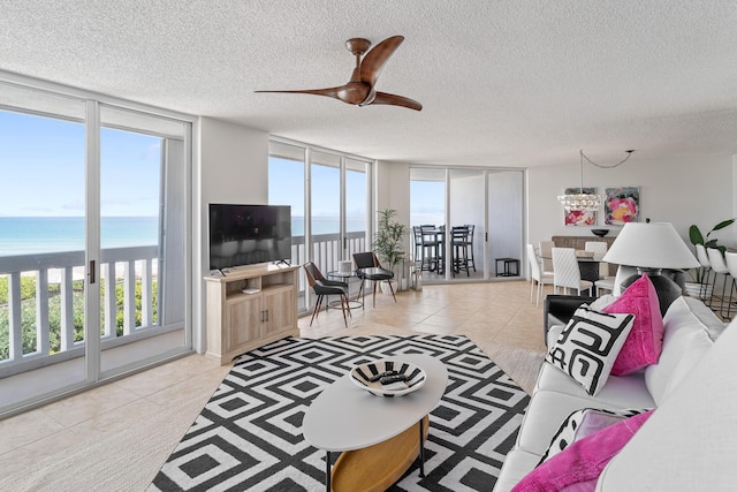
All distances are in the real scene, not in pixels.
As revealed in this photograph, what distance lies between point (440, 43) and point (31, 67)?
273cm

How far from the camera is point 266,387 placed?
3168 mm

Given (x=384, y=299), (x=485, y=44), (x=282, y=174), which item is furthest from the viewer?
(x=384, y=299)

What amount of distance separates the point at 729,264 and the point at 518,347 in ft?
10.3

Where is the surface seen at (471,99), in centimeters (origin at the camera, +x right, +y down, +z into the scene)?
(91, -130, 358)

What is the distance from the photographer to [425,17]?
214 cm

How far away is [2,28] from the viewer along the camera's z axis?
219cm

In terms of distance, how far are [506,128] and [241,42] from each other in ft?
10.8

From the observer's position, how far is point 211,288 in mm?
3881

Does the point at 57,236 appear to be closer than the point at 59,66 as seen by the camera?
No

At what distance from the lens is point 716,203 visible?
22.7 ft

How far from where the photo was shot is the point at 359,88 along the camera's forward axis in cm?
246

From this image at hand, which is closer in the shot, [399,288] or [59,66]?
[59,66]

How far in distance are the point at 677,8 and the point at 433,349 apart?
3.17 m

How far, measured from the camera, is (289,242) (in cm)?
479

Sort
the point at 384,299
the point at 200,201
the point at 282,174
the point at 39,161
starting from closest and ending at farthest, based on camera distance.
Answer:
the point at 39,161 < the point at 200,201 < the point at 282,174 < the point at 384,299

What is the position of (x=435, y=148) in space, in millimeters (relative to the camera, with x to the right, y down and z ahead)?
(997, -1448, 5965)

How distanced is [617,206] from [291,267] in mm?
6258

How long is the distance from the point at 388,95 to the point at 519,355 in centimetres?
271

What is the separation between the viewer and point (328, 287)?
499 cm

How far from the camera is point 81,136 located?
333 centimetres

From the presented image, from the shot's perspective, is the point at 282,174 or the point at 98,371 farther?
the point at 282,174

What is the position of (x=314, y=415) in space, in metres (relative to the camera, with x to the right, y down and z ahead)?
(-0.25, 0.80, 1.89)
